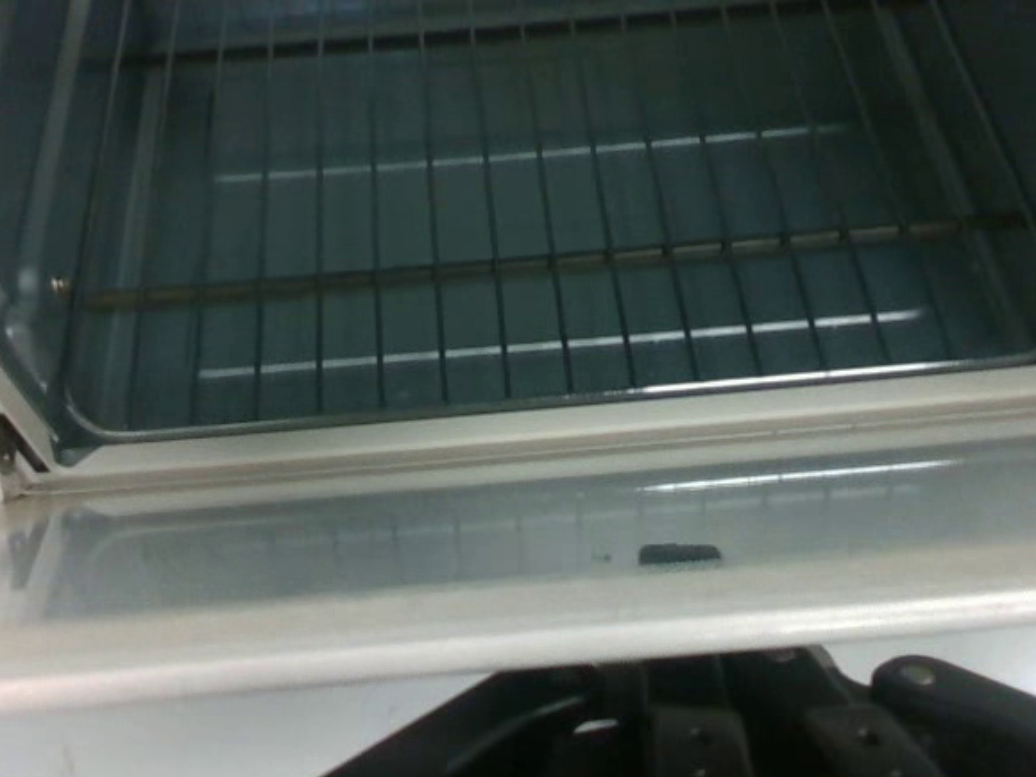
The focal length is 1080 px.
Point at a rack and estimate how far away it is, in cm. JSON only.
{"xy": [364, 215], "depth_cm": 43.6}
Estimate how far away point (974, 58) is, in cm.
41.4
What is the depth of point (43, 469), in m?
0.35
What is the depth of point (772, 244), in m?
0.42
